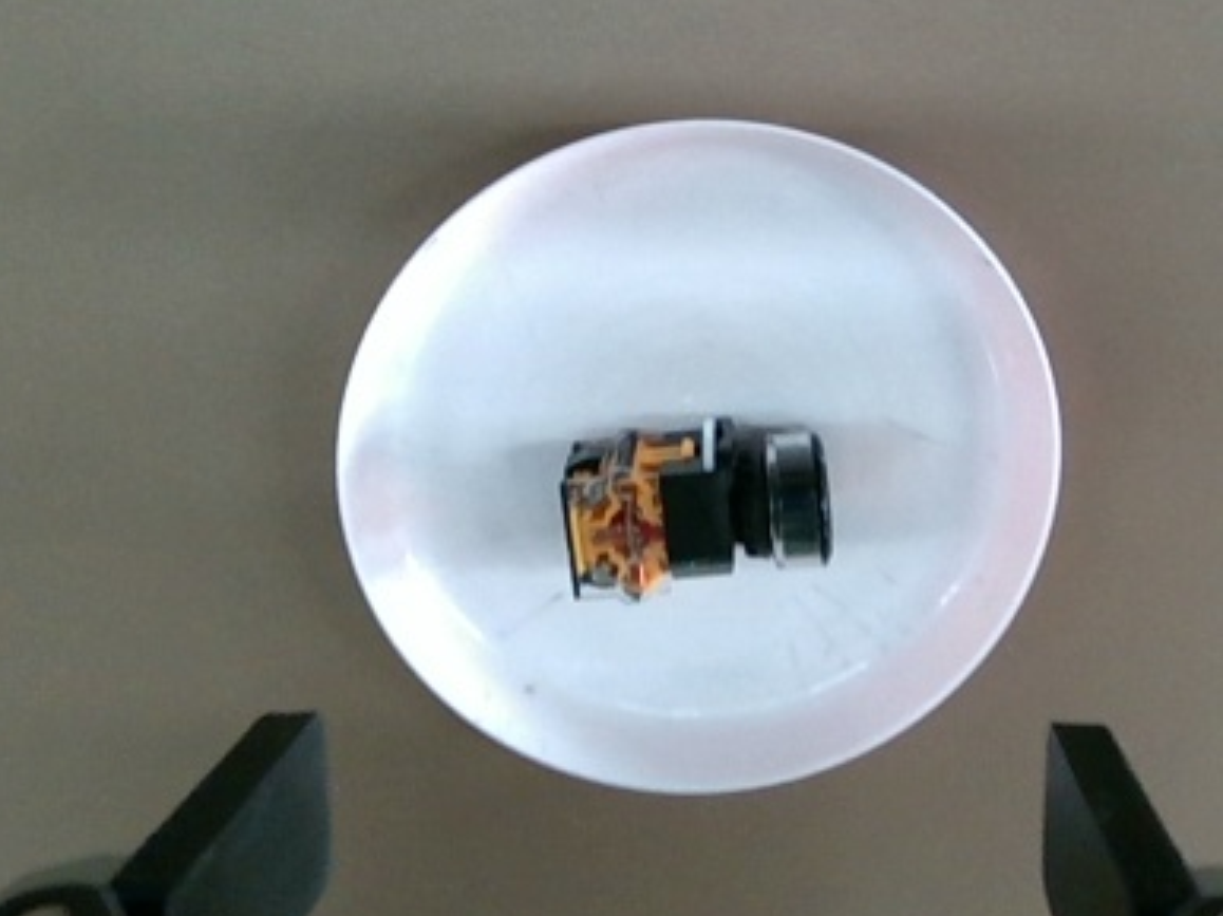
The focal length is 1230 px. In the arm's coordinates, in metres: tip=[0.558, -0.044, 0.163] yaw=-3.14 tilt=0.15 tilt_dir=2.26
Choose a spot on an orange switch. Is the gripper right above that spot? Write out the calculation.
Orange switch: at (692, 508)
Where the gripper would land: (669, 388)
Error right in the picture ≈ 0.004 m
Error up in the picture ≈ -0.022 m
Picture right, in the arm's axes = (cos(yaw), sin(yaw)) = (cos(-3.14), sin(-3.14)) = (-1.000, -0.002)
Picture up, in the arm's axes = (-sin(yaw), cos(yaw)) = (0.002, -1.000)
Move = error right * picture right + error up * picture up = 0.004 * (-1.000, -0.002) + (-0.022) * (0.002, -1.000) = (-0.004, 0.022) m
Target = tip + move = (0.558, -0.044) + (-0.004, 0.022) = (0.554, -0.022) m
Length of the move = sqrt((-0.004)^2 + 0.022^2) = 0.022 m
Lined up (within 0.02 m)? 0.022 >= 0.02, so no
